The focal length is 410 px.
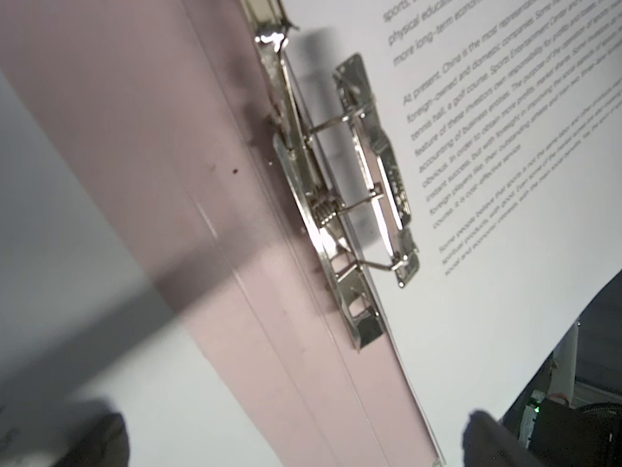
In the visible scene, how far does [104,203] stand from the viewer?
8.2 centimetres

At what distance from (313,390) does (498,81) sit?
0.408 ft

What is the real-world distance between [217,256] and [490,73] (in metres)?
0.115

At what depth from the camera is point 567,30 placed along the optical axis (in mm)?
166

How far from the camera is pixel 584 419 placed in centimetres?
38.8

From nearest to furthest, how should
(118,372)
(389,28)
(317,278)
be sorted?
(118,372), (389,28), (317,278)

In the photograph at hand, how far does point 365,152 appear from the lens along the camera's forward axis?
0.114 meters

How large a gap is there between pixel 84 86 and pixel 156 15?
2.1 centimetres

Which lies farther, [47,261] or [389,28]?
[389,28]

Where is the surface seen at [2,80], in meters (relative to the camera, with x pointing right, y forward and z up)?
(-0.053, 0.065, 0.024)

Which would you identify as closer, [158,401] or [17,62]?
[17,62]

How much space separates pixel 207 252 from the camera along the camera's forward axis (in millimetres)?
104

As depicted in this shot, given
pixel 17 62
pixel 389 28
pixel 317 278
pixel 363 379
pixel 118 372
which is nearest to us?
pixel 17 62

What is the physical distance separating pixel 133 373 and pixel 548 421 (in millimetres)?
416

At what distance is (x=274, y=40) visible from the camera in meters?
0.088

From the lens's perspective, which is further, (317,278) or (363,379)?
(363,379)

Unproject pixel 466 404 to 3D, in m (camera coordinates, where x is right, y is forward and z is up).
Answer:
(0.078, 0.217, -0.080)

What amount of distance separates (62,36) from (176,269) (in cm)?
5.2

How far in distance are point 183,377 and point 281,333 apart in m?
0.034

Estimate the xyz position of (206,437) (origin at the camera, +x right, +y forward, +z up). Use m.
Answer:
(-0.029, 0.114, -0.052)

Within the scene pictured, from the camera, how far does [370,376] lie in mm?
168

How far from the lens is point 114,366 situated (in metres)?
0.091

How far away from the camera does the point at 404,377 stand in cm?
18.7
